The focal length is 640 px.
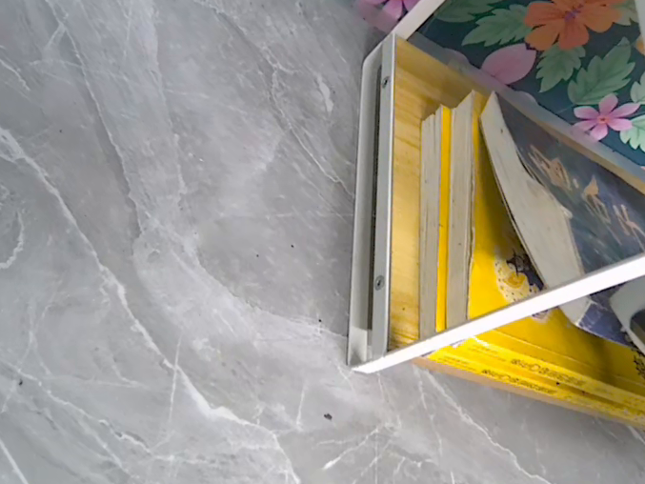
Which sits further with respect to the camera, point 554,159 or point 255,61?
point 255,61

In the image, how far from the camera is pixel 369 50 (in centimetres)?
45.0

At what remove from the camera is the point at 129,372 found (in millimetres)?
287

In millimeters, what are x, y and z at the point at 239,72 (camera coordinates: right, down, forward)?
(-49, -94, 380)

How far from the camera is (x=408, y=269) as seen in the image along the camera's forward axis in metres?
0.35

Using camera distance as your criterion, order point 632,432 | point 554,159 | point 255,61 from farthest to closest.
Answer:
point 632,432, point 255,61, point 554,159

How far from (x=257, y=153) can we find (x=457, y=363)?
156 mm

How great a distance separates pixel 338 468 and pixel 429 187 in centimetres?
15.3

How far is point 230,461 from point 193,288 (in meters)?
0.08

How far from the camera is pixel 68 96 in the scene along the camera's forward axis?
0.32 m

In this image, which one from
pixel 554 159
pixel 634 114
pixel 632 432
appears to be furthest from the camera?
pixel 634 114

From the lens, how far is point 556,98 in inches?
22.57

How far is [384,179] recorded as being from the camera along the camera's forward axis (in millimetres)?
373

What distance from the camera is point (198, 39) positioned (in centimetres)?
37.1

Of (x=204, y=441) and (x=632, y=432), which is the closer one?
(x=204, y=441)

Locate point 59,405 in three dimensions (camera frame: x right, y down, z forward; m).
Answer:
(-0.106, 0.062, 0.266)

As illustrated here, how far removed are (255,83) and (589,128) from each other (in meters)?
0.37

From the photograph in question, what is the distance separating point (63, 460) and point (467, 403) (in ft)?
0.77

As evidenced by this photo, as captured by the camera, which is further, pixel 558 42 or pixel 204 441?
pixel 558 42

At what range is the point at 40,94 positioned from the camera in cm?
30.8

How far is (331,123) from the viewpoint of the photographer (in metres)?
0.41

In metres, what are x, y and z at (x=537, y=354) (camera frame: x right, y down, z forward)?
(0.116, 0.057, 0.342)

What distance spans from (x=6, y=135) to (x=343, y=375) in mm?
200
